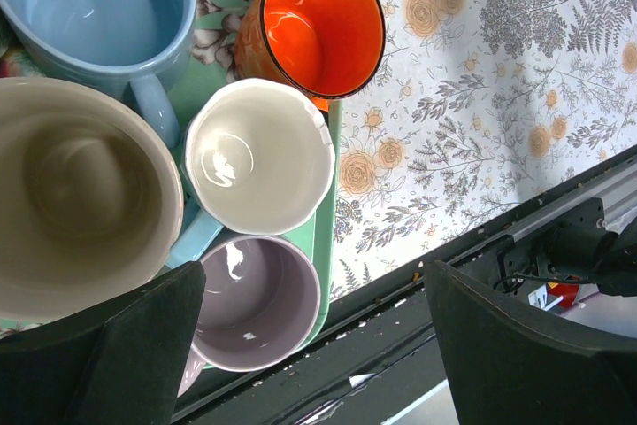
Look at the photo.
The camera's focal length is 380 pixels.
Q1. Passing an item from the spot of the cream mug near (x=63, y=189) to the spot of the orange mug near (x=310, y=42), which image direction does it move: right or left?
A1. Right

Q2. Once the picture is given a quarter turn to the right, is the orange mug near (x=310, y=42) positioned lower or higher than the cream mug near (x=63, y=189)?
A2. Lower

